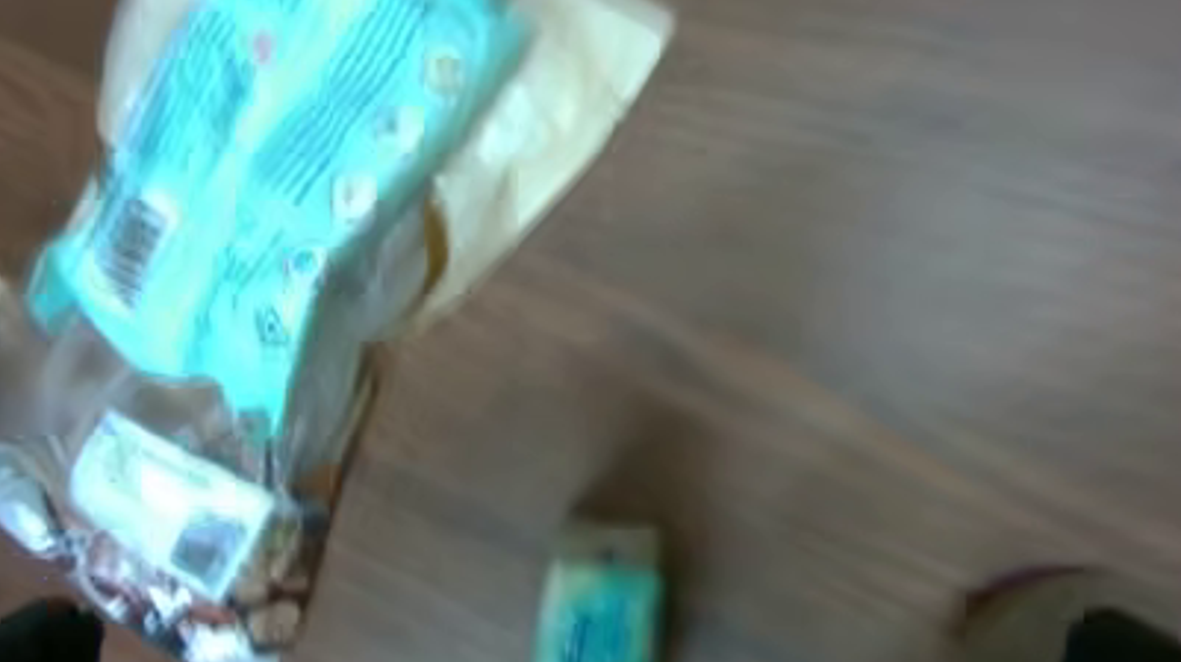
the white label at <184, 513> aperture needed ... 5.0 cm
viewer distance to the white label at <184, 513> ... 25.1 cm
